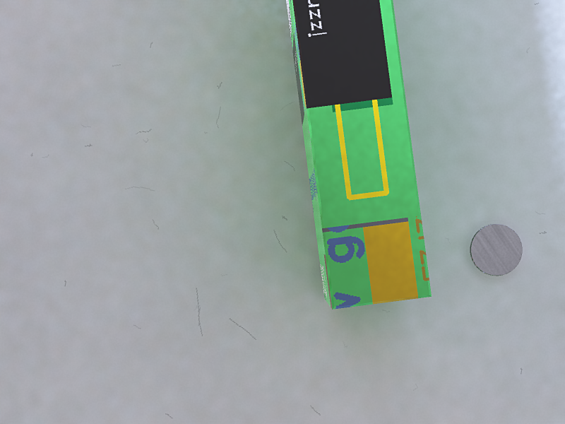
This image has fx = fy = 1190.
So how far away from us is the point at (x=97, y=271) in this picture in inches? Roughly is fine.
Answer:
Roughly 20 inches.
What's the distance to the point at (x=162, y=369) from the camera position in inches? Roughly is fine.
Answer:
Roughly 20 inches.
What depth would a depth sensor at the camera report for the coin at (x=496, y=249) in inches? Roughly is fine.
Answer:
Roughly 20 inches.
